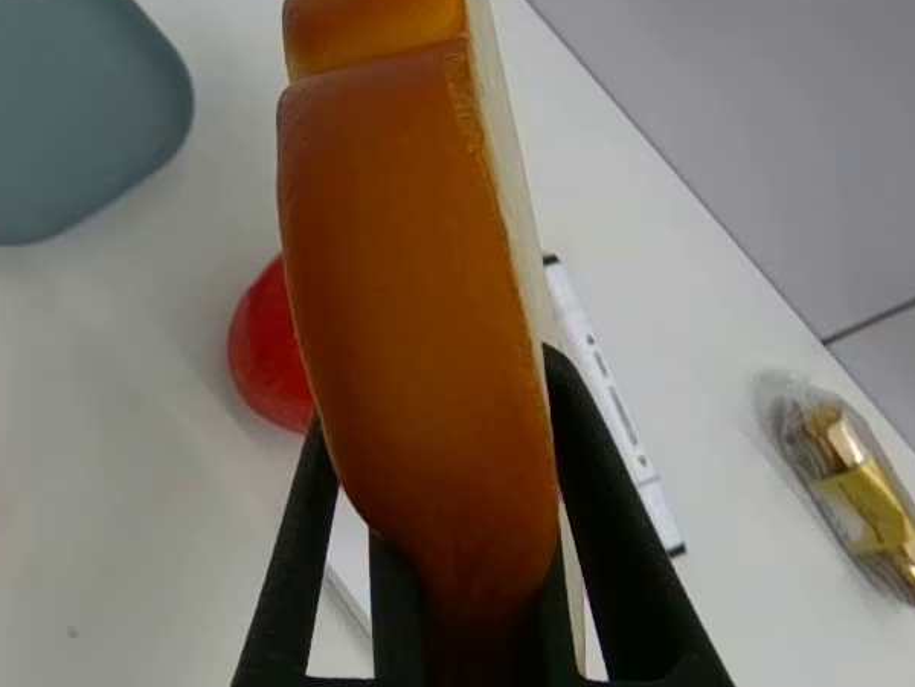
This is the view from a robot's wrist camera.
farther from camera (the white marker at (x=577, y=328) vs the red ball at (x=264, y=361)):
the white marker
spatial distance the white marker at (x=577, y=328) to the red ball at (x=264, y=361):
6.5 inches
